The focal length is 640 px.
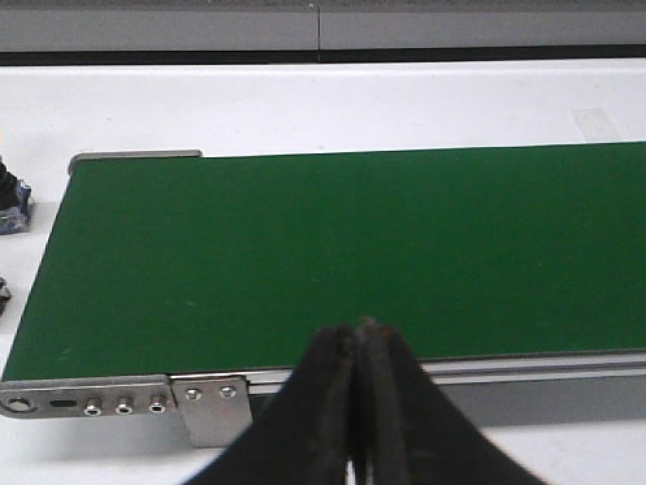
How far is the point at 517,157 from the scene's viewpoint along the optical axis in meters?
0.392

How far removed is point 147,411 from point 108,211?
0.122 meters

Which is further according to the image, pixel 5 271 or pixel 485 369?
pixel 5 271

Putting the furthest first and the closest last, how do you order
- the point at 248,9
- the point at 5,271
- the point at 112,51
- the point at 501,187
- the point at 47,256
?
the point at 112,51 > the point at 248,9 > the point at 5,271 > the point at 501,187 > the point at 47,256

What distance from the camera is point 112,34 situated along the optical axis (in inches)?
22.03

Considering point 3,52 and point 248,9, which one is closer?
point 248,9

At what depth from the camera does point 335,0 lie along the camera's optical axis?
20.92 inches

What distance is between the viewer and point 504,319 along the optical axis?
31.4cm

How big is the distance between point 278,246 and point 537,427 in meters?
0.173

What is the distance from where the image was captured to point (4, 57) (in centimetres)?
57.5

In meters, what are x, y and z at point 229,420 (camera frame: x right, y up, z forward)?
(-0.046, -0.089, 0.325)

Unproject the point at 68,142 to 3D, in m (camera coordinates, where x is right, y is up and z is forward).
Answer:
(-0.198, 0.078, 0.509)

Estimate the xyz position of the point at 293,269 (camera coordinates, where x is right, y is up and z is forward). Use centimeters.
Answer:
(-1.6, -1.4, 33.8)

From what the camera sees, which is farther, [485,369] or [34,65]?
[34,65]

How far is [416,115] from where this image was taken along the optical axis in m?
0.530

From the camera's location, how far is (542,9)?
1.775ft

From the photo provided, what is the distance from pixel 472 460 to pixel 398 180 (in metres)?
0.321

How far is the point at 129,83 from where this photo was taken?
55.9cm

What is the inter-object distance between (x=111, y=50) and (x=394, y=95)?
255 millimetres

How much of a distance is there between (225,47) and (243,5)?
50 millimetres

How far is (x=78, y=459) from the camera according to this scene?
344mm

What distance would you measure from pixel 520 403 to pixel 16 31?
502 millimetres

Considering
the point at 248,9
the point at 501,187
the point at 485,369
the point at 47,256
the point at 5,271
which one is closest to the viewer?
the point at 485,369
